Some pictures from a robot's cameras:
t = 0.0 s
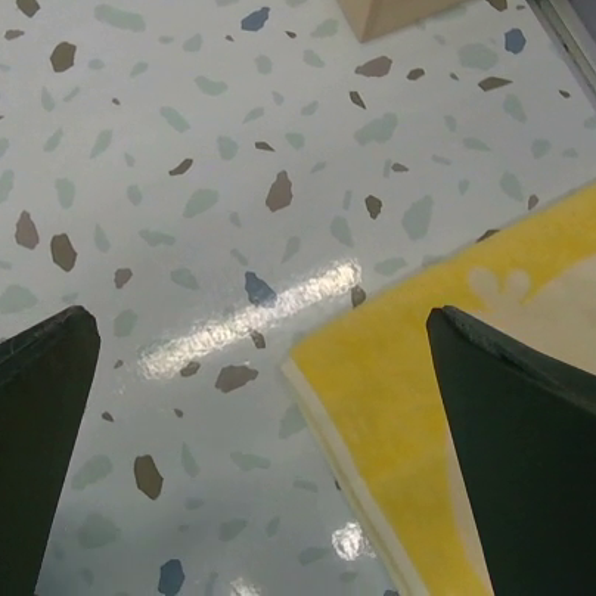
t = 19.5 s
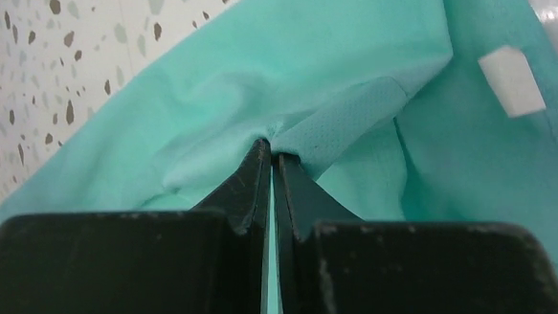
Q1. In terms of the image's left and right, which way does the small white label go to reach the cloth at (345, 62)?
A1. left

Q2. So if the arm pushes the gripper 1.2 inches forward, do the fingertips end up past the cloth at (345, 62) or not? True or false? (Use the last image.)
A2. false

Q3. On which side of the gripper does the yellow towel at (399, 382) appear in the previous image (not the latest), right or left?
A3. right

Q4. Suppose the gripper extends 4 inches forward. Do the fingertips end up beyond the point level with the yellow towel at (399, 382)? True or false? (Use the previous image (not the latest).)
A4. true

